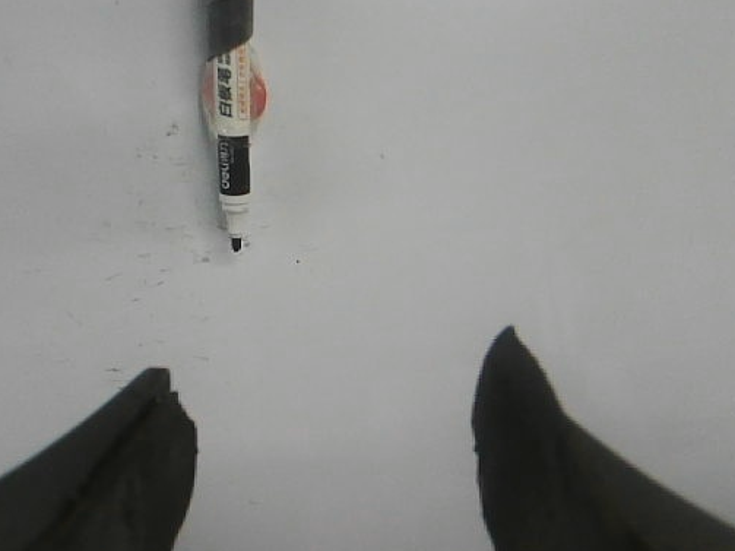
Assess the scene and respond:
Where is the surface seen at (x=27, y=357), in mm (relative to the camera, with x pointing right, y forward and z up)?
(-178, 371, -43)

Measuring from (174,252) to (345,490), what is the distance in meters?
0.18

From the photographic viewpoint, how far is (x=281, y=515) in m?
0.43

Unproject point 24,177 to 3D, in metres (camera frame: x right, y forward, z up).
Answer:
(-0.164, 0.335, 0.047)

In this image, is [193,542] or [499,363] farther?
[193,542]

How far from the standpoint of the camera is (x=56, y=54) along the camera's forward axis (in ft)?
1.03

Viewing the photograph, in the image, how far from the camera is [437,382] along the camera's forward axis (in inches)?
15.92

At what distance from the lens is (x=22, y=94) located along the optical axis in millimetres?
321

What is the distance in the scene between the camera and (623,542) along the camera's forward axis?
0.246 feet

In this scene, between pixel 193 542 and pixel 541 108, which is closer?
pixel 541 108

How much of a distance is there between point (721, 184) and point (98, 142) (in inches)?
12.23

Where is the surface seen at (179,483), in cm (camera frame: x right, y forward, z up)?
(-3.0, 11.2, -3.2)

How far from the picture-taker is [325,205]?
358 millimetres

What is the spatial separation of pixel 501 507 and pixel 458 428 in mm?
315

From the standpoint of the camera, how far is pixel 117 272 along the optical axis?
35.9cm

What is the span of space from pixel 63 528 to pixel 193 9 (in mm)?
285

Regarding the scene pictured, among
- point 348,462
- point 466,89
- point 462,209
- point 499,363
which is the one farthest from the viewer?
point 348,462

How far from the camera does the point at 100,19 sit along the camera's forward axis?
312mm

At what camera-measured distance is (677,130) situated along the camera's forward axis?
36.3 cm

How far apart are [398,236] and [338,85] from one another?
0.270ft

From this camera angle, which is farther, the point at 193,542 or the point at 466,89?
the point at 193,542

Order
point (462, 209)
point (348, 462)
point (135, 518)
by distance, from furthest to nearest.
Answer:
1. point (348, 462)
2. point (462, 209)
3. point (135, 518)

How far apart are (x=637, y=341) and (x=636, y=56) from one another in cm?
15.4
